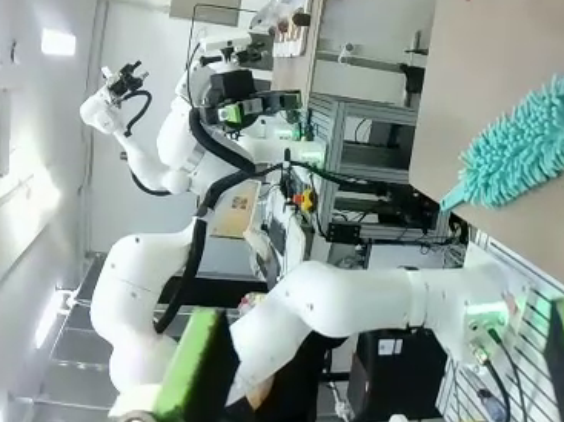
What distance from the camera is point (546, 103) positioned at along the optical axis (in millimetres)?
608

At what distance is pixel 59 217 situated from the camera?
14.837 ft

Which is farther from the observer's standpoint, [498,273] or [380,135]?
[380,135]

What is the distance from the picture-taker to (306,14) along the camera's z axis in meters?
2.221

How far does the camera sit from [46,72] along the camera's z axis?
12.850ft

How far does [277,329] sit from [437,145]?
0.445 meters

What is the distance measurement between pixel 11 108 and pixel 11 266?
3.530 ft

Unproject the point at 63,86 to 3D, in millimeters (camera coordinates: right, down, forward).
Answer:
(-1831, -989, 4305)

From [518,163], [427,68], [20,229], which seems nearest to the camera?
[518,163]

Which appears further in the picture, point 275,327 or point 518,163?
point 275,327

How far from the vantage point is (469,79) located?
880 mm

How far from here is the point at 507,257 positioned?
0.967 m

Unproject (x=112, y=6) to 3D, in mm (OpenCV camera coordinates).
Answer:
(-1776, -2029, 5249)

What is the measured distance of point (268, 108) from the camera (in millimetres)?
853

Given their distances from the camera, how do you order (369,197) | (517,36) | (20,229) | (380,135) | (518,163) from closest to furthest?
(518,163) < (517,36) < (369,197) < (380,135) < (20,229)

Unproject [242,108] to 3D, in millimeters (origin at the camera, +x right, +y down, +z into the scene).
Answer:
(-63, -157, 847)

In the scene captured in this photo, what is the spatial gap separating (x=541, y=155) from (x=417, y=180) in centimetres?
45.7

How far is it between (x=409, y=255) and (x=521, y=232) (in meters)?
1.654

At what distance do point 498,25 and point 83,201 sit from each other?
498.7cm

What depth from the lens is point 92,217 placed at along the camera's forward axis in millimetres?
5294

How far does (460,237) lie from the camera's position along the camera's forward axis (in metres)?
2.455

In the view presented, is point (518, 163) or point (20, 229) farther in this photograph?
point (20, 229)

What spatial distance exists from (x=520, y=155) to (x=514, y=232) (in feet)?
0.413
